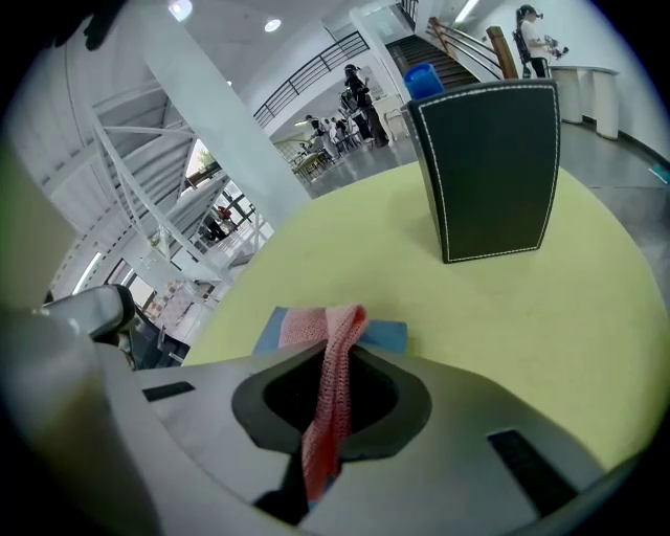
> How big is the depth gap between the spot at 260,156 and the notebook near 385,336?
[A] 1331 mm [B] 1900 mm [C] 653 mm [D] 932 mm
[C]
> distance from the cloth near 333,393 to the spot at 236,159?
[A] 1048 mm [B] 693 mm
[A]
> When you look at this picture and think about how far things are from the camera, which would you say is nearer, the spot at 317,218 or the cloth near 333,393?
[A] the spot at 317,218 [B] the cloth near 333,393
[B]
